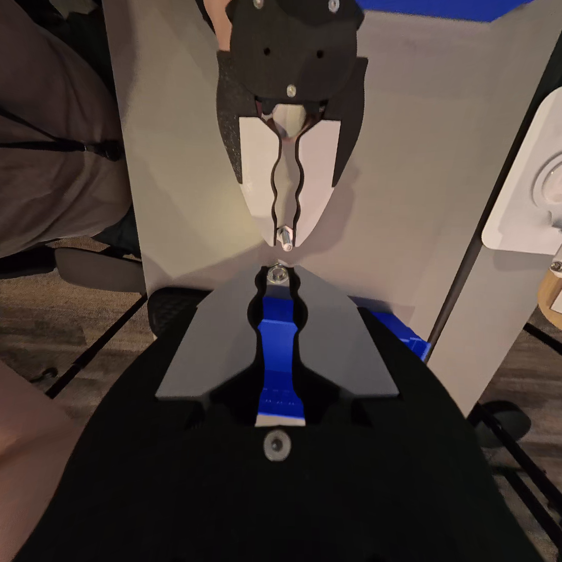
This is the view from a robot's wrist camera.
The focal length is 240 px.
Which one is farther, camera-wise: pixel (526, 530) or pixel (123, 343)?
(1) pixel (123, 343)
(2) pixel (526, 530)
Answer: 2
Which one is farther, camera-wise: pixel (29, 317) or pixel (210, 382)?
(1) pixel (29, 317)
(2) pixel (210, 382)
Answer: 1
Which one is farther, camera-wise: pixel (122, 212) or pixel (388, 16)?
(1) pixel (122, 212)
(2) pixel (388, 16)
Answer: 1
